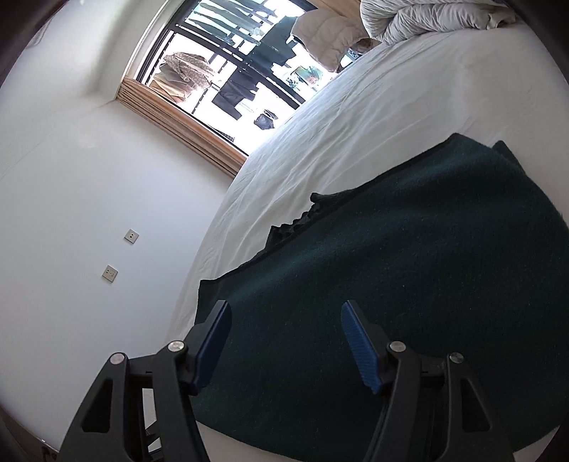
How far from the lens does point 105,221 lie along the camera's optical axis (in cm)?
120.6

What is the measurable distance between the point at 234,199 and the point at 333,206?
67.8 centimetres

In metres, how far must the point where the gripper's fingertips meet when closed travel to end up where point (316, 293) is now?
0.073

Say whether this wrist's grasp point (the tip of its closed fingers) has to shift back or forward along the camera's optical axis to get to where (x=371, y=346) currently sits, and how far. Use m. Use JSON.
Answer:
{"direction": "back", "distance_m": 0.053}

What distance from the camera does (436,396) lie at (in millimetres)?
53

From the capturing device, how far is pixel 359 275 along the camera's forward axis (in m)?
0.172

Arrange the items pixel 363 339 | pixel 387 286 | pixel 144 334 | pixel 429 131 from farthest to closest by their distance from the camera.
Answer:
pixel 144 334, pixel 429 131, pixel 387 286, pixel 363 339

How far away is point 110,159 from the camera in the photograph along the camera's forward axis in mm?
1394

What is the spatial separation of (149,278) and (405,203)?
157.2 cm

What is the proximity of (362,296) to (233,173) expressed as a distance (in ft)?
8.288

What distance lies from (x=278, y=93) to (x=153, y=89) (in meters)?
1.973

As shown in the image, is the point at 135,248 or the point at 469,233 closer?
the point at 469,233

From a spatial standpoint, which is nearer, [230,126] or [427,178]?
[427,178]

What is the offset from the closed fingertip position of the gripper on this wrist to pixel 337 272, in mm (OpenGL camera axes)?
(45, 13, -62)

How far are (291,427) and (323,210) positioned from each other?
23.7 cm

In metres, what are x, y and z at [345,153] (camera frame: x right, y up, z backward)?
(0.104, 0.164, -0.349)

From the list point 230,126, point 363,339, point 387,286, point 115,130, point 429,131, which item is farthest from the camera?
point 230,126

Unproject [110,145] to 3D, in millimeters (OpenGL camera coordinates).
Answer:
(-1692, 977, -1429)

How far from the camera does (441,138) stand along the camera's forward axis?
0.186 m

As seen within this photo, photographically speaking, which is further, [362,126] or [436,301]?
[362,126]

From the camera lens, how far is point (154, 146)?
1.833 m

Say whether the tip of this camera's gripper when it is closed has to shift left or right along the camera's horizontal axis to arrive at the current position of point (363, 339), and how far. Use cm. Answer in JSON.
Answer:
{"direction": "right", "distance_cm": 3.2}

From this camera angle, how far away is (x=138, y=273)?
1259 millimetres

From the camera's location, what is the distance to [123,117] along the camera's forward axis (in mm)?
1644

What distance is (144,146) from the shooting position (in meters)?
1.742

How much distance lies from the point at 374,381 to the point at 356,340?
1.07 inches

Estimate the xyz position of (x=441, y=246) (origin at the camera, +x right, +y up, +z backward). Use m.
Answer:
(0.110, 0.000, -0.126)
